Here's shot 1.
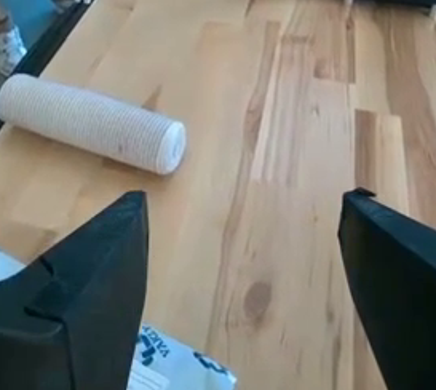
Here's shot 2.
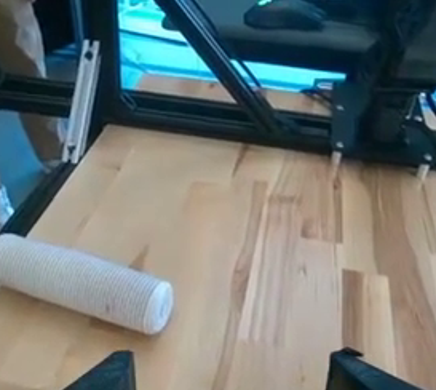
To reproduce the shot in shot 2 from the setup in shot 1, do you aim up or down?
Up
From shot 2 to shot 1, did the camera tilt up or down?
Down
